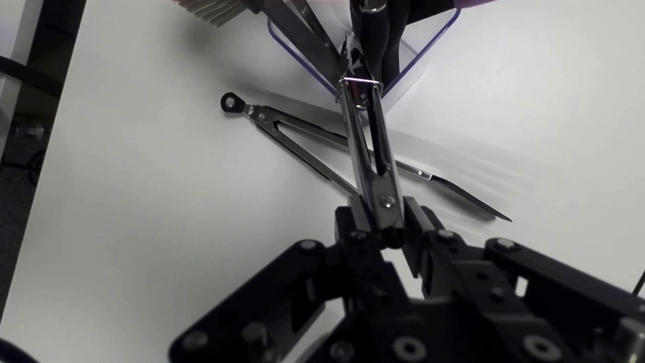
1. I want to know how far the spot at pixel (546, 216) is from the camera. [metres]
Estimated at 0.374 metres.
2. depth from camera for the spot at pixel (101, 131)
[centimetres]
Estimated at 48.0 centimetres.
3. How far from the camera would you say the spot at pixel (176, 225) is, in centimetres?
I'd estimate 46.6 centimetres.
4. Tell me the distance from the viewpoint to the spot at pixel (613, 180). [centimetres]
35.9 centimetres.
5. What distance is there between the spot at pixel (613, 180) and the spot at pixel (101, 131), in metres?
roughly 0.625 metres
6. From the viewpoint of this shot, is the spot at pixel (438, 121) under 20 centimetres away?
No
